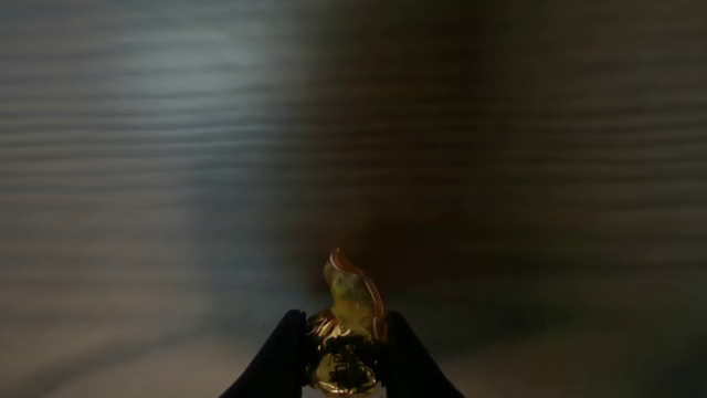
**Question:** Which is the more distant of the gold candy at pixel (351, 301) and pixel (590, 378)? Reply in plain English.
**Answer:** It would be pixel (590, 378).

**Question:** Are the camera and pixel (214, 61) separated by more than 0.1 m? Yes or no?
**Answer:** no

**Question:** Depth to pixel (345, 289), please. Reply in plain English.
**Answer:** Somewhere near 0.082 m.

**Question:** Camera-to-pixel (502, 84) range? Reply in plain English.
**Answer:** Around 0.087 m.

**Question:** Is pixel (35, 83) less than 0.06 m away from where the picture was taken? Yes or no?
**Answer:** no

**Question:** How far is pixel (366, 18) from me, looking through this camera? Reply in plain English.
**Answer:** It's roughly 0.081 m from the lens.

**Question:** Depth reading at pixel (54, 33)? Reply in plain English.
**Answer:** Around 0.081 m.

